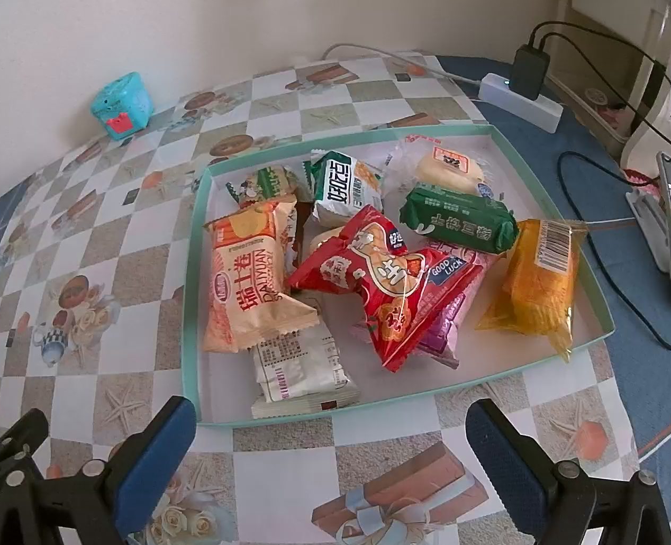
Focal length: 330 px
<question>Length of the straight line joining the spot at (239, 173) and the spot at (53, 312)?
A: 53.7 cm B: 25.8 cm C: 111.8 cm</question>
<answer>B</answer>
<question>Quick one: depth of the spot at (145, 283)?
A: 25.9 cm B: 49.0 cm C: 13.7 cm</question>
<answer>A</answer>
<question>What's nearer the camera in this picture, the spot at (370, 542) or the spot at (159, 192)?
A: the spot at (370, 542) B: the spot at (159, 192)</question>
<answer>A</answer>
<question>distance camera the spot at (249, 445)
A: 29.4 cm B: 18.2 cm</question>
<answer>B</answer>
<question>Based on this photo, what's the distance between the spot at (159, 192) and the spot at (249, 445)?
A: 53.0 cm B: 28.9 cm</question>
<answer>B</answer>
